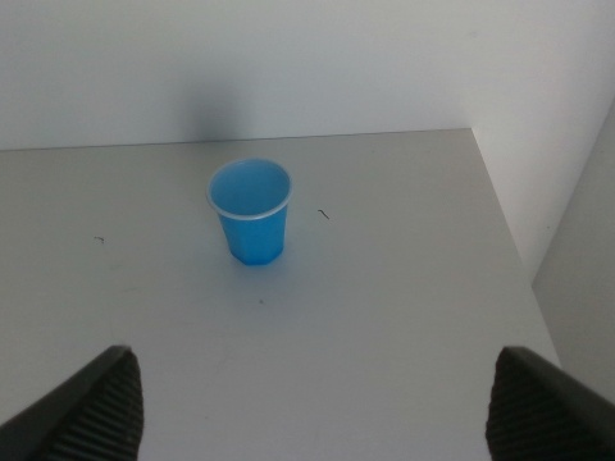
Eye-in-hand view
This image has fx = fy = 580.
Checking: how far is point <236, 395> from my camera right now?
around 436 millimeters

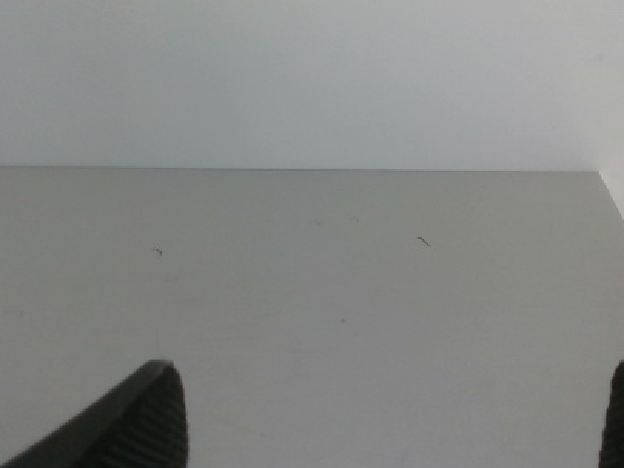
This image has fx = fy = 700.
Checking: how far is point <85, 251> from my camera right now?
around 571 millimeters

